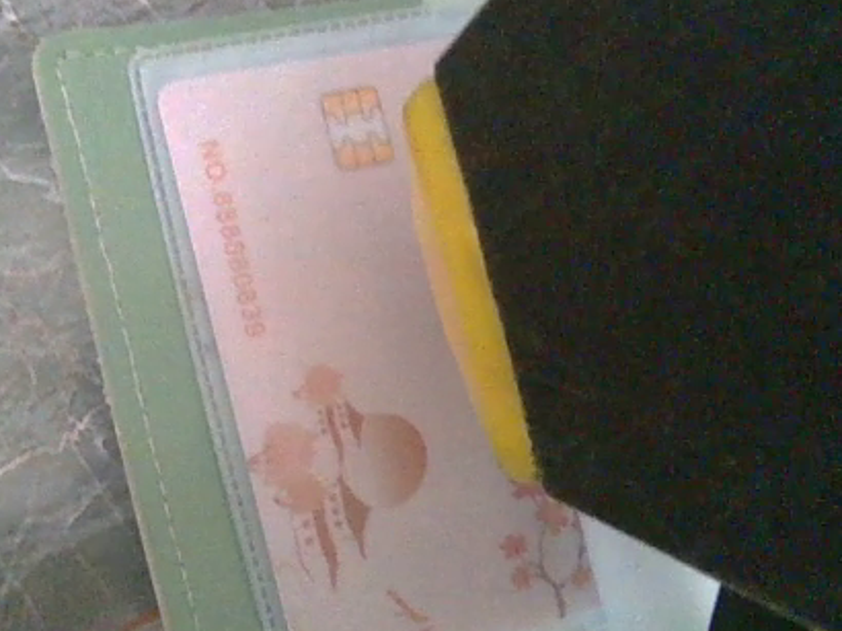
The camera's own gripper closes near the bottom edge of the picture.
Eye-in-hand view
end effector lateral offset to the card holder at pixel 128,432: Left 24 mm
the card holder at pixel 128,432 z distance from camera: 106 mm
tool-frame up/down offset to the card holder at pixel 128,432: Up 11 mm
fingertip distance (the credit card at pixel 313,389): 29 mm
